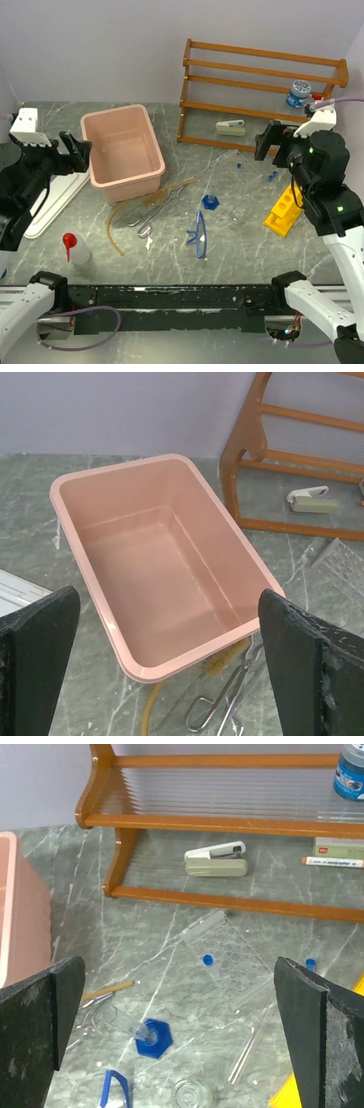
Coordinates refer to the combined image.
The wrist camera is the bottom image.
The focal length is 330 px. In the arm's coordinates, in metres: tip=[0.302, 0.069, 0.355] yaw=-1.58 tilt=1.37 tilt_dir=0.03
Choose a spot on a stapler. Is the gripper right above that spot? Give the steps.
Stapler: at (214, 859)
Where the gripper would land: (229, 1057)
Error right in the image: about -0.007 m
Error up in the image: about 0.306 m
Image right, in the arm's axes = (cos(yaw), sin(yaw)) = (cos(-1.58), sin(-1.58)) = (-0.009, -1.000)
Image up, in the arm's axes = (-sin(yaw), cos(yaw)) = (1.000, -0.009)
Move = error right * image right + error up * image up = -0.007 * (-0.009, -1.000) + 0.306 * (1.000, -0.009) = (0.306, 0.004) m
Target = tip + move = (0.302, 0.069) + (0.306, 0.004) = (0.608, 0.073) m
Length of the move = sqrt(0.306^2 + 0.004^2) = 0.306 m
Lined up (within 0.02 m)? 0.306 >= 0.02, so no
